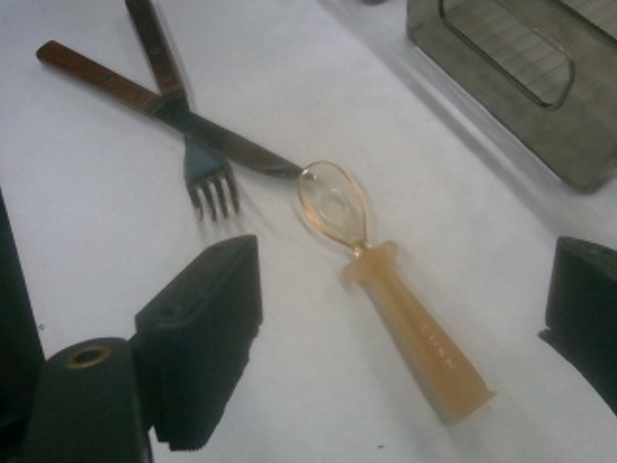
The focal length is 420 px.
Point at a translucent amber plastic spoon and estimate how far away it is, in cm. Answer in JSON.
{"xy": [452, 384], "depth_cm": 16.6}
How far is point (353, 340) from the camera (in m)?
0.180
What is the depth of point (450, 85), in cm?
24.3
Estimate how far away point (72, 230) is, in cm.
21.0
